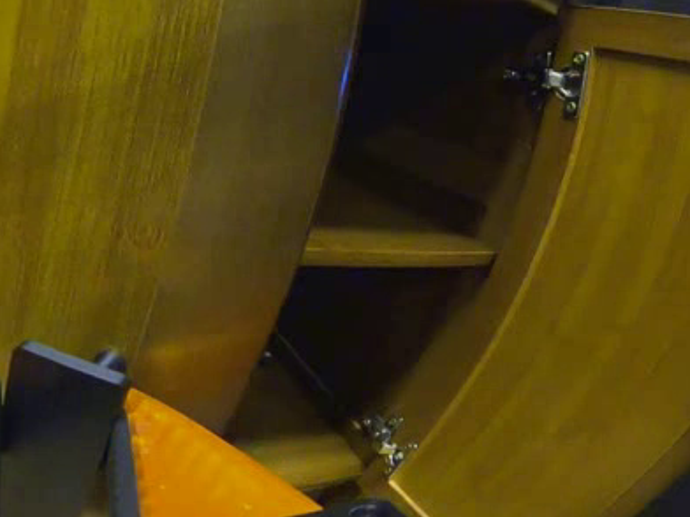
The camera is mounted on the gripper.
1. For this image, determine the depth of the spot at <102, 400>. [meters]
approximately 0.114 m
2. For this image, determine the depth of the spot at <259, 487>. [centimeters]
approximately 9.9 cm
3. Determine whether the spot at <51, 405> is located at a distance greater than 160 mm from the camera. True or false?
false
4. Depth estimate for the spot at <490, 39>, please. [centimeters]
approximately 44.4 cm
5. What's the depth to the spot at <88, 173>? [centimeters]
approximately 13.3 cm
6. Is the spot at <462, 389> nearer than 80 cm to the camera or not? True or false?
true
